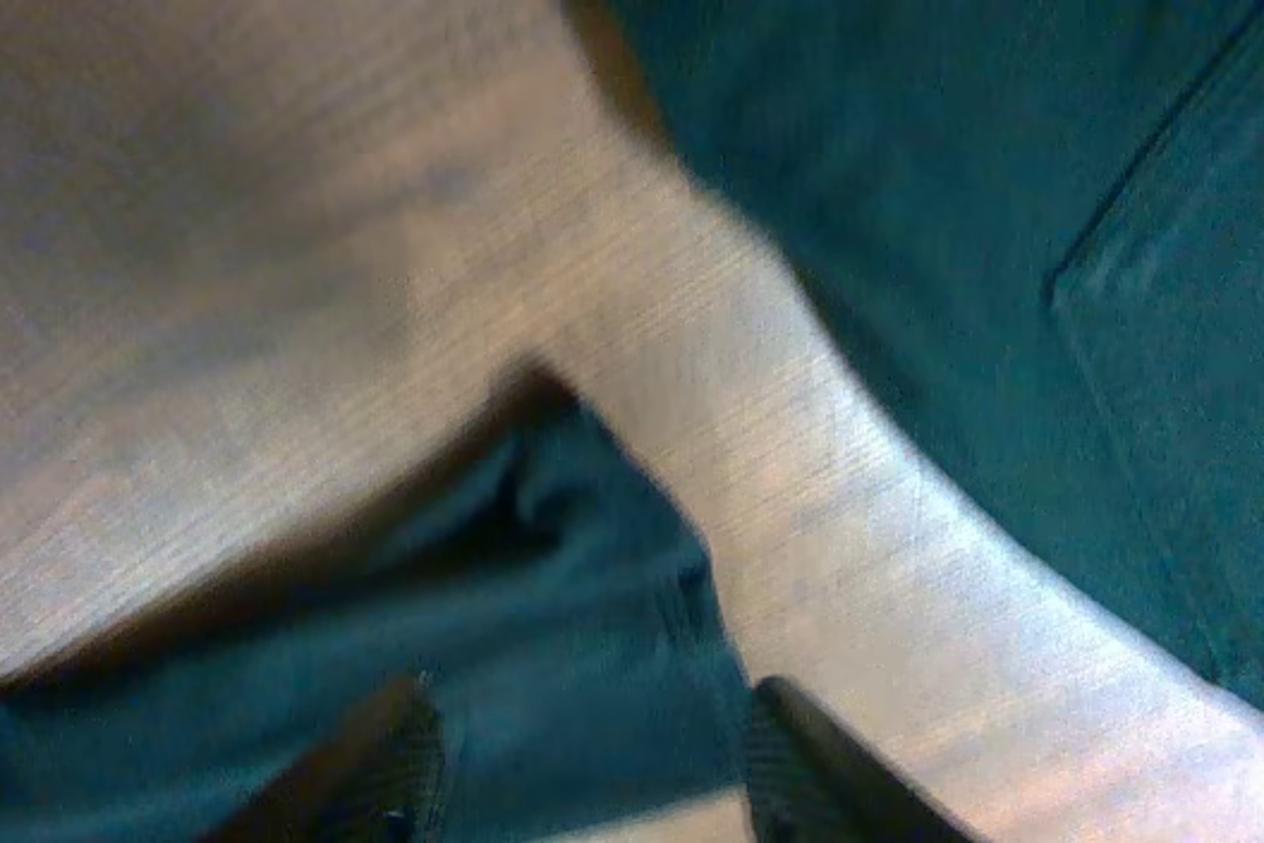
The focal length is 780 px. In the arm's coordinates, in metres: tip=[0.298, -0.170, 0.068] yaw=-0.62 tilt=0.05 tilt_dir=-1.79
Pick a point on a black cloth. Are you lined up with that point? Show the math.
Black cloth: at (542, 602)
Spot straight below the gripper: (586, 433)
Error right in the picture ≈ -0.011 m
Error up in the picture ≈ -0.042 m
Picture right, in the arm's axes = (cos(yaw), sin(yaw)) = (cos(-0.62), sin(-0.62)) = (0.814, -0.581)
Picture up, in the arm's axes = (-sin(yaw), cos(yaw)) = (0.581, 0.814)
Move = error right × picture right + error up × picture up = -0.011 × (0.814, -0.581) + (-0.042) × (0.581, 0.814) = (-0.033, -0.028) m
Target = tip + move = (0.298, -0.170) + (-0.033, -0.028) = (0.265, -0.198) m
Distance to move = √((-0.033)² + (-0.028)²) = 0.043 m
Lined up (within 0.02 m)? 0.043 ≥ 0.02, so no
